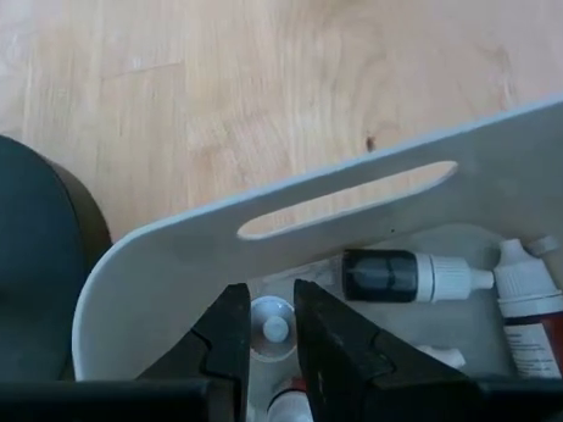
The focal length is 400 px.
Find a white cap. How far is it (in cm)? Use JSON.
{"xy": [449, 279], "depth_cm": 13.0}
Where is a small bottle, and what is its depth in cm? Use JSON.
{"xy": [546, 342], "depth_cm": 12.0}
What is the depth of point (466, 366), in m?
0.134
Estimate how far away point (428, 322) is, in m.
0.140
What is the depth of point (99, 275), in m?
0.092
